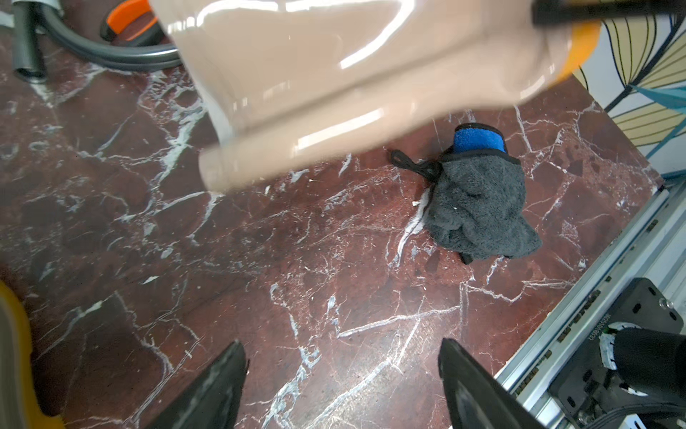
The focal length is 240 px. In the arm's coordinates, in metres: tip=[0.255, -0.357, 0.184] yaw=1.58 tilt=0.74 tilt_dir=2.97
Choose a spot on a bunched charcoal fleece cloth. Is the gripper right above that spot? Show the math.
Bunched charcoal fleece cloth: pixel (479, 207)
Where the gripper would land: (315, 306)
Gap right in the image ≈ 0.155 m
Gap up in the image ≈ 0.089 m
Image right, in the arm's axes = (cos(yaw), sin(yaw)) = (cos(1.58), sin(1.58)) = (-0.009, 1.000)
Image up, in the arm's axes = (-sin(yaw), cos(yaw)) = (-1.000, -0.009)
Move = gap right × image right + gap up × image up = 0.155 × (-0.009, 1.000) + 0.089 × (-1.000, -0.009) = (-0.090, 0.154) m
Target = tip + move = (0.255, -0.357) + (-0.090, 0.154) = (0.165, -0.203) m
Distance to move = √((-0.090)² + 0.154²) = 0.178 m
Lined up (within 0.02 m)? 0.178 ≥ 0.02, so no
